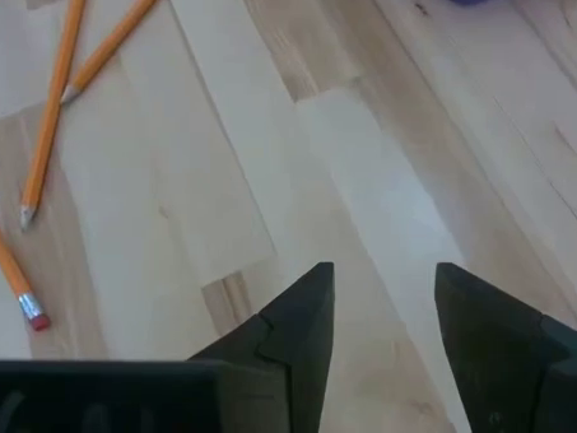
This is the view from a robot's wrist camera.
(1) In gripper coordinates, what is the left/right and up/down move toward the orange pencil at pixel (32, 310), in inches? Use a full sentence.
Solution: To line the gripper up with the orange pencil at pixel (32, 310) in its own frame, it should move 6.8 in left and 2.6 in down.
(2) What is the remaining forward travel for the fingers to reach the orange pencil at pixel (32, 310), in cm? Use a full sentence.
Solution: Depth-wise, along the approach, the orange pencil at pixel (32, 310) lies in front of the fingers by 8.1 cm.
